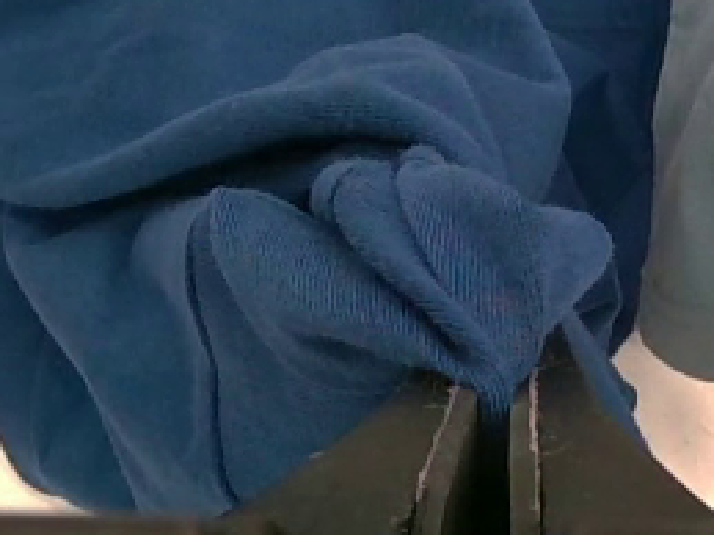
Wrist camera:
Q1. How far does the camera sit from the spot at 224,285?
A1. 6.5 inches.

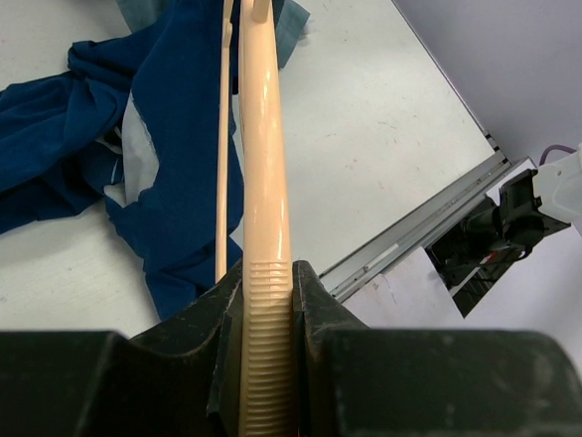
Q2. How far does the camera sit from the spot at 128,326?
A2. 14.1 inches.

